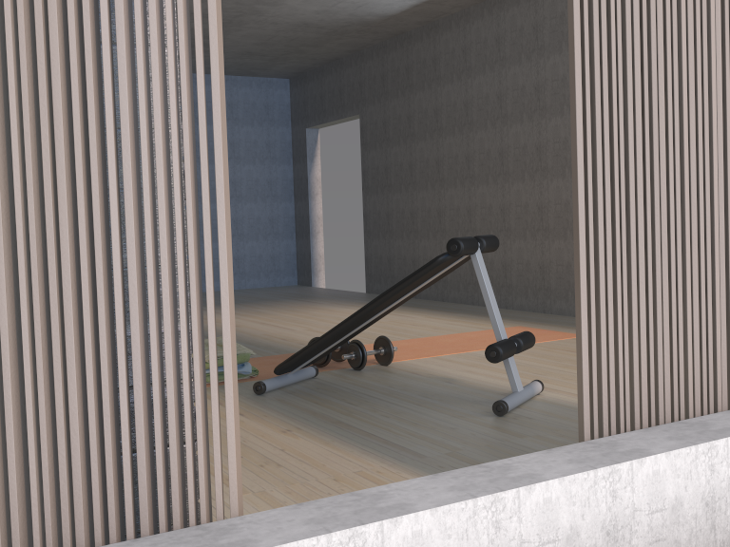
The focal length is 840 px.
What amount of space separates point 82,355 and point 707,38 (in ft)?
6.12

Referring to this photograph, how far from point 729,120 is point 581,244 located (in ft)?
2.17

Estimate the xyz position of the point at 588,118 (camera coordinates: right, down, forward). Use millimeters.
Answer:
(566, -393, 2118)

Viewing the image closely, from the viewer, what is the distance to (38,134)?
4.97 ft

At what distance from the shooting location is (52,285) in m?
1.50

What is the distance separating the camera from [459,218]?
8057 millimetres

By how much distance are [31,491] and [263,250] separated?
9693 mm

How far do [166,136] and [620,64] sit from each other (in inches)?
47.4

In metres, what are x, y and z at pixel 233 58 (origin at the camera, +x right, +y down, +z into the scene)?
(-1.52, -2.49, 9.72)

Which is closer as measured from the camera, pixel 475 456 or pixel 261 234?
pixel 475 456

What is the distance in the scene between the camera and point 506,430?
328 cm

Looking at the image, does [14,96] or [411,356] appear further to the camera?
[411,356]

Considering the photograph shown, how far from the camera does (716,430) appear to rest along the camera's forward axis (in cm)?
217

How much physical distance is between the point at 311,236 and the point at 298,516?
9383 millimetres

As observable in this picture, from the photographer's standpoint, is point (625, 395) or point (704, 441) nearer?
point (704, 441)

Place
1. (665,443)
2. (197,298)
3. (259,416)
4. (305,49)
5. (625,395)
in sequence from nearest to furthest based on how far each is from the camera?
(197,298)
(665,443)
(625,395)
(259,416)
(305,49)

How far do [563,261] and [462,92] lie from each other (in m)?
2.04

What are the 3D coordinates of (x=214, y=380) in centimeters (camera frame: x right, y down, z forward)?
(-29, 21, 166)

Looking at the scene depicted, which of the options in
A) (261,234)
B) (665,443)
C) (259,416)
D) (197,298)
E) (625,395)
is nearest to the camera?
(197,298)

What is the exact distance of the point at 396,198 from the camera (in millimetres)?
9028

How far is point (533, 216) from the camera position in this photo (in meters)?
7.12

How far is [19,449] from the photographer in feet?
4.94

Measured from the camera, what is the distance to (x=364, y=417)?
3.59 metres
